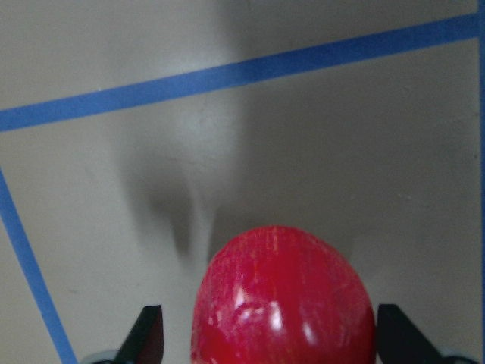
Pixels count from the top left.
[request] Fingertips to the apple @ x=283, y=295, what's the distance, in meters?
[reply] roughly 0.03 m
